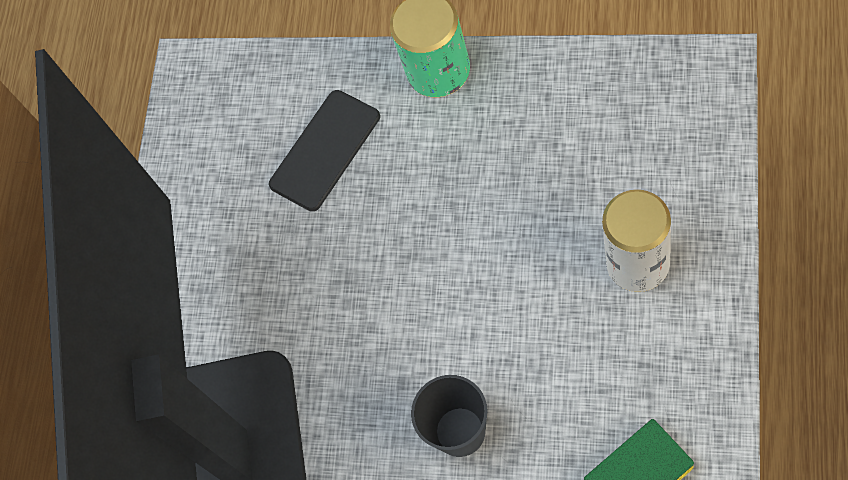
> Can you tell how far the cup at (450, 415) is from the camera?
1.38 metres.
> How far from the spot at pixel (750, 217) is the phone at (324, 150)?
0.47 metres.
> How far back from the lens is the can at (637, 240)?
1.29 metres.
